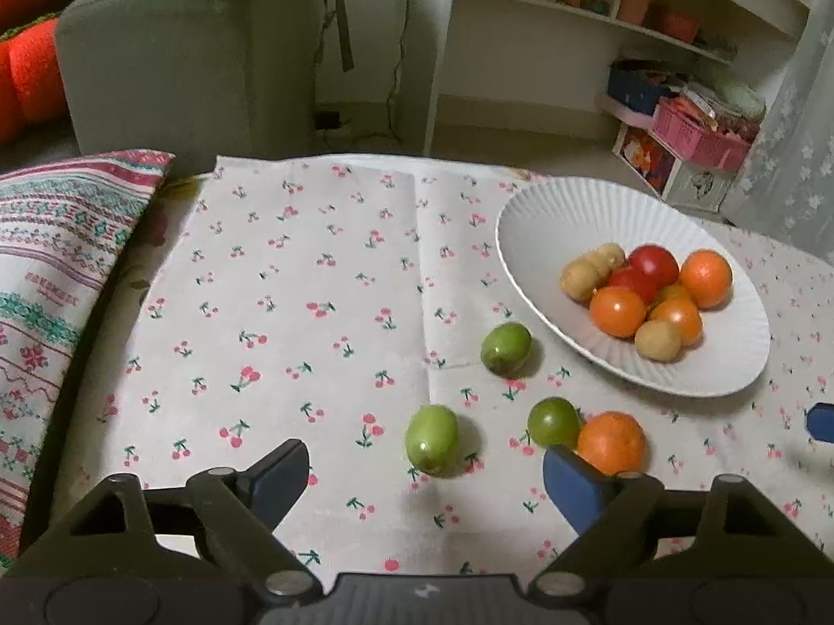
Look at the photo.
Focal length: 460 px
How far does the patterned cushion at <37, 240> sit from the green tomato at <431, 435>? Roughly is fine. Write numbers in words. twenty-eight centimetres
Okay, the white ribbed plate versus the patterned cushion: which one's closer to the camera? the patterned cushion
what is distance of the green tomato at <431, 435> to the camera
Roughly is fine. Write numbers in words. twenty-one centimetres
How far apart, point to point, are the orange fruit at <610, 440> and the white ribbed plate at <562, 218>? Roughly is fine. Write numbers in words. nineteen centimetres
